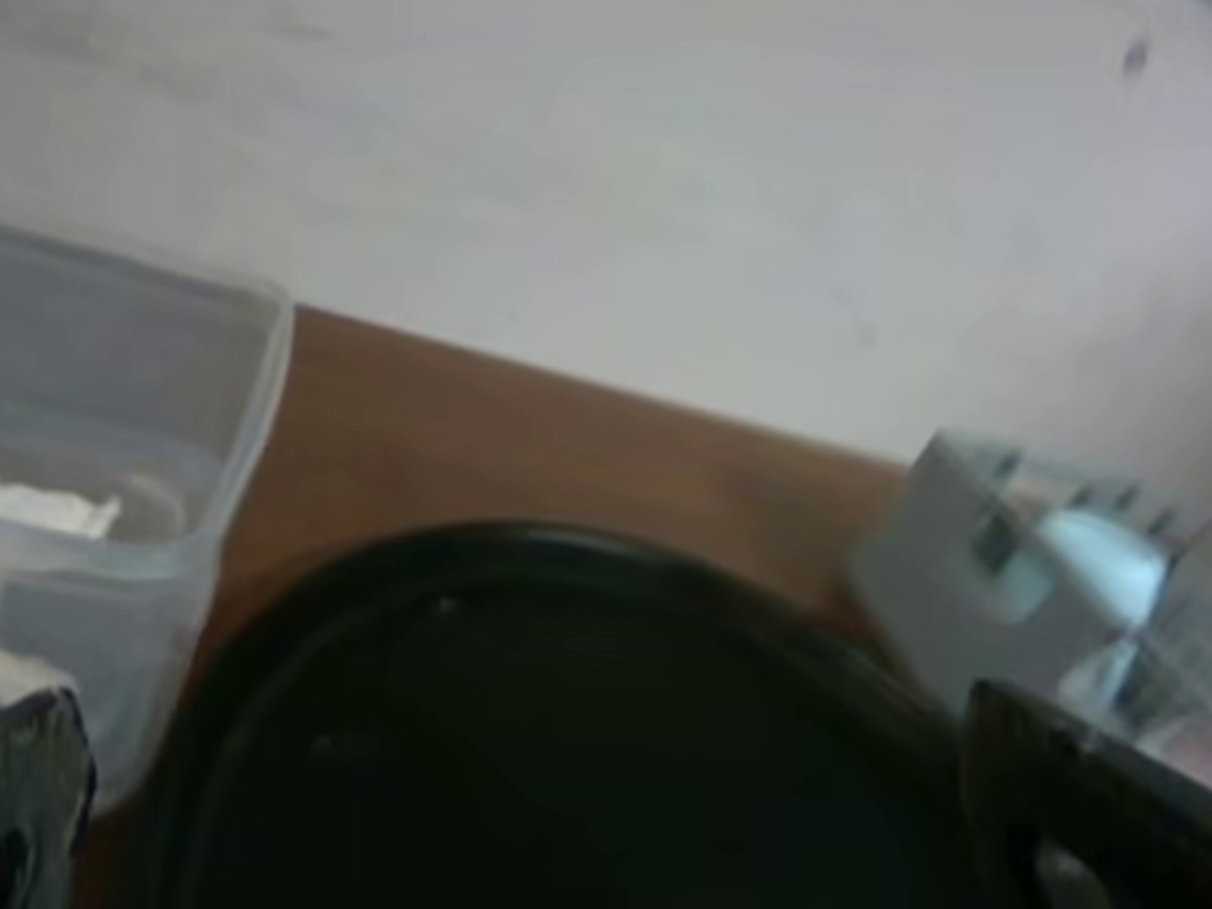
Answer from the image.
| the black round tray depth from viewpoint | 34.1 cm |
